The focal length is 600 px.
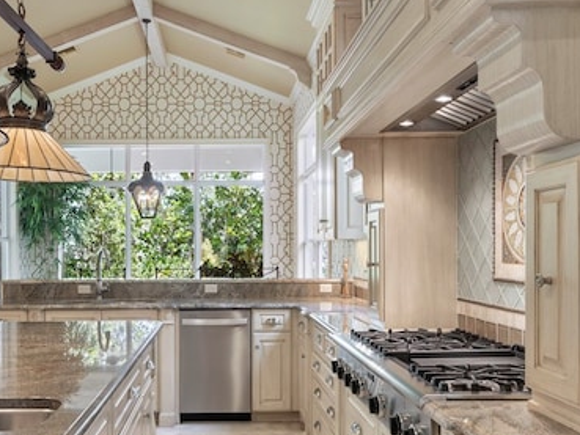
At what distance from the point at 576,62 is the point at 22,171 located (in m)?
1.81

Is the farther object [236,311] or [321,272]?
[321,272]

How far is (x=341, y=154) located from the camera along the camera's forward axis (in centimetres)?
316

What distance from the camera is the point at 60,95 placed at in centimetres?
770

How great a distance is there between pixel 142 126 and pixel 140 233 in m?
1.42

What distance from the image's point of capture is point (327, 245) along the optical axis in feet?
19.1

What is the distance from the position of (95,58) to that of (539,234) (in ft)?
22.1

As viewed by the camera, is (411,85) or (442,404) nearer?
(442,404)

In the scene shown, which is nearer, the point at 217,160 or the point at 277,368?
the point at 277,368

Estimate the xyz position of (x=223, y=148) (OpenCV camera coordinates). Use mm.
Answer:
(-897, -916, 7995)

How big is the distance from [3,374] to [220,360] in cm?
283

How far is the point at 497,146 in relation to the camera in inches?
104

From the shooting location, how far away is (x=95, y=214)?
7816 millimetres

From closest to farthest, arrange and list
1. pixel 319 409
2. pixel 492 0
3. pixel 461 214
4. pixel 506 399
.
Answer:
pixel 492 0 < pixel 506 399 < pixel 461 214 < pixel 319 409

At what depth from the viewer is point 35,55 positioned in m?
6.48

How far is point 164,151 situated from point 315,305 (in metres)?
4.18

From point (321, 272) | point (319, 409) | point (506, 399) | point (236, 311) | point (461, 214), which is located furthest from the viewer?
point (321, 272)

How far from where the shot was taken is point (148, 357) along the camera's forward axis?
293cm

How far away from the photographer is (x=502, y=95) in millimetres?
1517

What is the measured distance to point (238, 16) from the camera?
5.81 meters

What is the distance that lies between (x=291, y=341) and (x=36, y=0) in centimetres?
390

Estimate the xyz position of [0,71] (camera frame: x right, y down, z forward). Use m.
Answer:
(-3.19, -1.62, 6.38)

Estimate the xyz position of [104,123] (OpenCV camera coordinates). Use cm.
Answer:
(-246, -125, 777)
